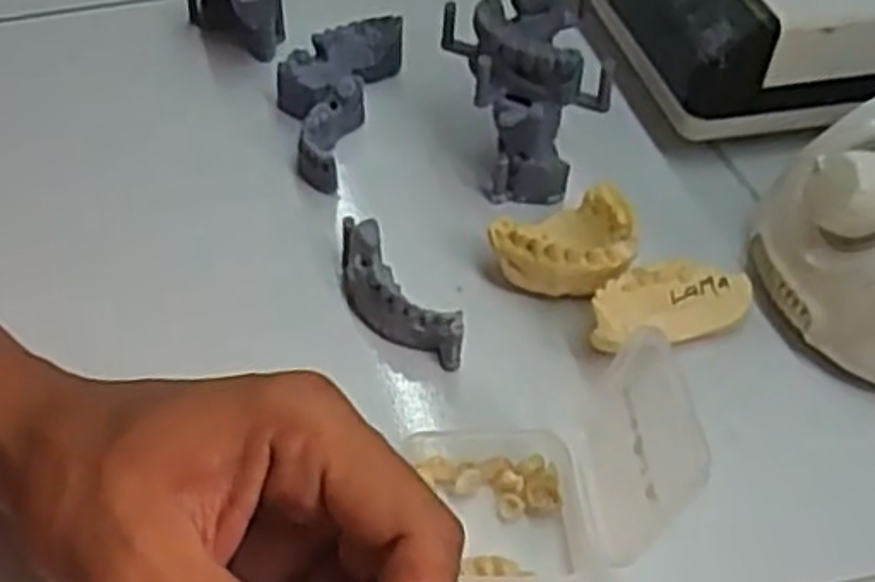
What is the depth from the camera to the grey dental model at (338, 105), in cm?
47.7
